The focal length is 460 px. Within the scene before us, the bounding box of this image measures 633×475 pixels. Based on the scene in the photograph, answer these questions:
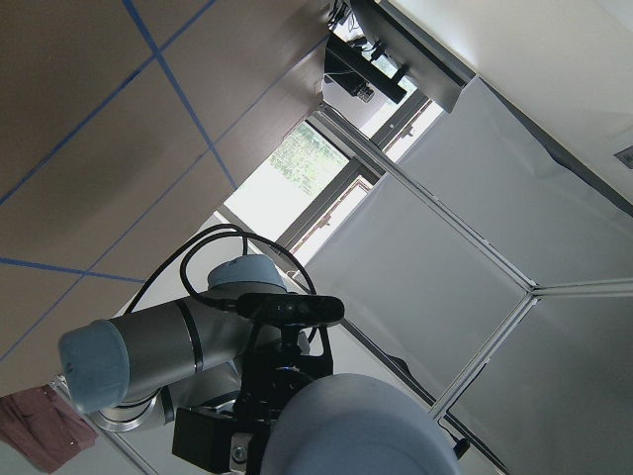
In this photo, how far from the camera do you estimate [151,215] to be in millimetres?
1068

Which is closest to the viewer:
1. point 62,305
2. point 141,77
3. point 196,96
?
point 141,77

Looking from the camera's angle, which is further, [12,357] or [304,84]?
[304,84]

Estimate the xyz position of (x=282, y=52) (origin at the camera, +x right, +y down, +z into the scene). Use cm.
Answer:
(-7.4, -40.7, 100.3)

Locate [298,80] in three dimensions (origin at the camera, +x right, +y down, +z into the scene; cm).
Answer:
(-4.7, -41.0, 118.6)

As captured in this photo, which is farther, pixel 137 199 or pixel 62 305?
pixel 62 305

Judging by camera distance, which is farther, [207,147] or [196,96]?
[207,147]

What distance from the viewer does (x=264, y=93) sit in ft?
3.567

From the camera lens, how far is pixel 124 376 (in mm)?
414

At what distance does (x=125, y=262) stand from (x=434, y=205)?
3.033 ft

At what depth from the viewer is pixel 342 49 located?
118.3 cm

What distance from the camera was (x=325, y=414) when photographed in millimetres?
254

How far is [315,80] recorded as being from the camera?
4.225ft

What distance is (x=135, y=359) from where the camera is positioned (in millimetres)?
421

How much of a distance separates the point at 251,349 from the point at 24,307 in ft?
2.416

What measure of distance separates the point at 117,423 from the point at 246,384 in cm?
32.5

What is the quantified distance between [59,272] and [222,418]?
738mm

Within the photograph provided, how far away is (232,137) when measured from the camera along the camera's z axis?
1.121 meters

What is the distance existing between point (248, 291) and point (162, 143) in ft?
1.692

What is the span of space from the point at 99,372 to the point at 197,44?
0.545 meters

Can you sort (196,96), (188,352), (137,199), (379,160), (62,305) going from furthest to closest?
(379,160), (62,305), (137,199), (196,96), (188,352)

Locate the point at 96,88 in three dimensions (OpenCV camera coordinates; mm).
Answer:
(-302, -207, 630)

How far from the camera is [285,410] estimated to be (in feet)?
0.935
